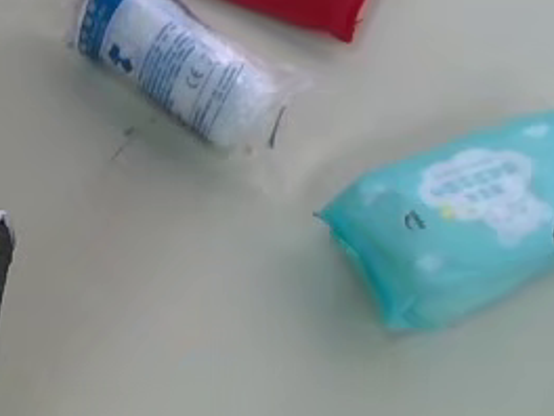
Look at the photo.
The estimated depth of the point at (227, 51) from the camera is 0.26 meters.
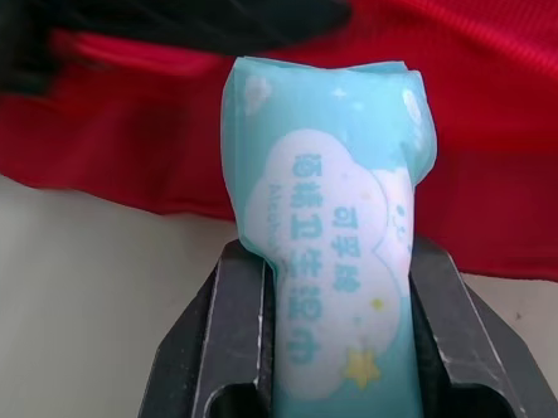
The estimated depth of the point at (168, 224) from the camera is 0.16 meters.
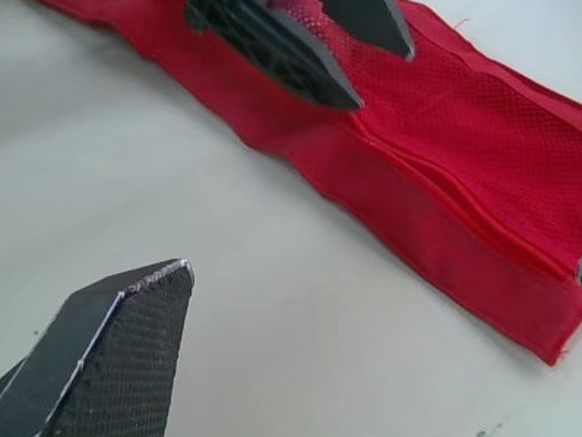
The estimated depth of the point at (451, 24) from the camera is 0.42 meters.
